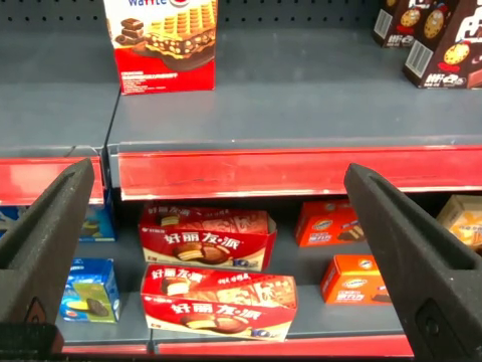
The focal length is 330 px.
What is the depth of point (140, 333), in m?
0.531
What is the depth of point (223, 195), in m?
0.268
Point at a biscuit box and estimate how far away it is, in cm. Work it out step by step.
Pixel: (227, 303)
Edges: (142, 294), (297, 310)
Apparent size = √((297 - 142)² + (310 - 294)²) = 156 px
Actual size ≈ 22.0 cm
Distance = focal length · actual size / apparent size = 330 · 22.0 / 156 = 46.5 cm
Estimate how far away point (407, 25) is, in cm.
39.4
